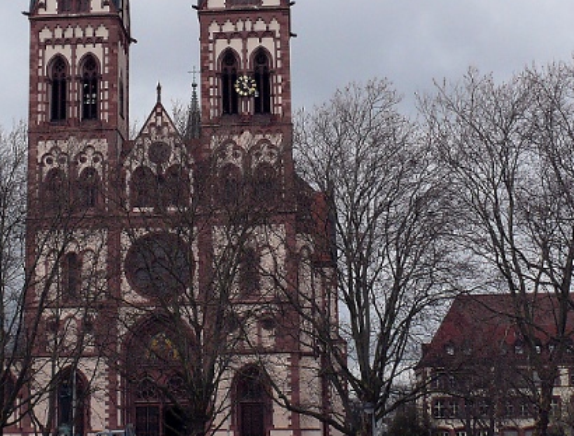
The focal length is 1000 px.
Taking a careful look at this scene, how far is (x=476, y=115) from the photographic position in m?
25.2

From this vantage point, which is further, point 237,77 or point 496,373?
point 237,77

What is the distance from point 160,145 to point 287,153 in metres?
4.25

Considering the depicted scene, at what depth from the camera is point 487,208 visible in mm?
25246

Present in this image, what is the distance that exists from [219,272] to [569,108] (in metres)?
10.6

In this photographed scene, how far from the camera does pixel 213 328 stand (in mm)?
28041

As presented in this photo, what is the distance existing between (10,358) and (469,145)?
12317mm

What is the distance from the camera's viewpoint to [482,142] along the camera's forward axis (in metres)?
24.9

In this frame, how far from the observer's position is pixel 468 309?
25401 mm

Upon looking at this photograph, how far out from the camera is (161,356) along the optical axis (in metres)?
27.9

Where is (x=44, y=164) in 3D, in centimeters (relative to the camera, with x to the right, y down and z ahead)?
(-830, -182, 3342)

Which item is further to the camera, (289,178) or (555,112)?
(289,178)

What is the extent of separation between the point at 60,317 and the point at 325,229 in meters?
7.62

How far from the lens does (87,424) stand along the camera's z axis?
4367 centimetres

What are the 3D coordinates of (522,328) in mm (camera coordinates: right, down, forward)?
(5524, 2599, 24175)

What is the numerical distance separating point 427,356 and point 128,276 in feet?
32.2

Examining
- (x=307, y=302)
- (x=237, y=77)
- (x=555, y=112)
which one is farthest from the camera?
(x=237, y=77)

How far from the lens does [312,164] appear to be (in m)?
25.9

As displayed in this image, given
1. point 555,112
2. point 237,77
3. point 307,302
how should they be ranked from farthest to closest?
point 237,77 → point 307,302 → point 555,112

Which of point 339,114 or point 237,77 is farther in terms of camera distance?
point 237,77

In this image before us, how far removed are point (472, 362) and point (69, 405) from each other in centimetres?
2009

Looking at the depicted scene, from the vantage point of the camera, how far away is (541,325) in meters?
24.7

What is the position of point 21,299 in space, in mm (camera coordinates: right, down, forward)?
(-6472, 1990, 23887)
